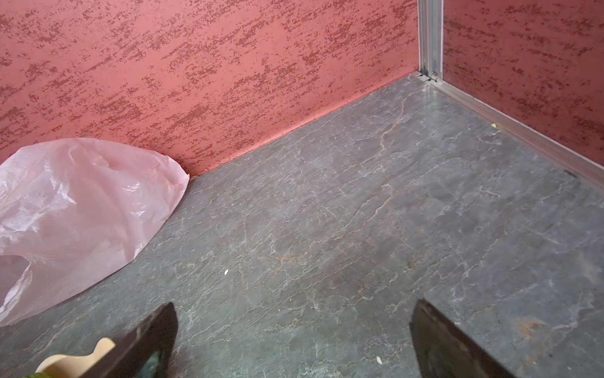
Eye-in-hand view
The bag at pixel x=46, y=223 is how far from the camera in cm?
Approximately 31.6 centimeters.

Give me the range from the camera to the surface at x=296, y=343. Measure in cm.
About 27.4 centimeters.

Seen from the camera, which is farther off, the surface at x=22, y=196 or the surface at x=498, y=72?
The surface at x=498, y=72 sits farther back.

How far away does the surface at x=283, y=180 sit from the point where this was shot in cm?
The camera is 46.0 centimeters from the surface at x=283, y=180.

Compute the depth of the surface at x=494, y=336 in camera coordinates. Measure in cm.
About 22.4 centimeters from the camera.

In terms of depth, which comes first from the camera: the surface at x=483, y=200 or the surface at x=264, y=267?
That's the surface at x=483, y=200.

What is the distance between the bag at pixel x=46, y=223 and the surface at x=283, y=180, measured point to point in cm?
It comes to 35.3 centimeters.

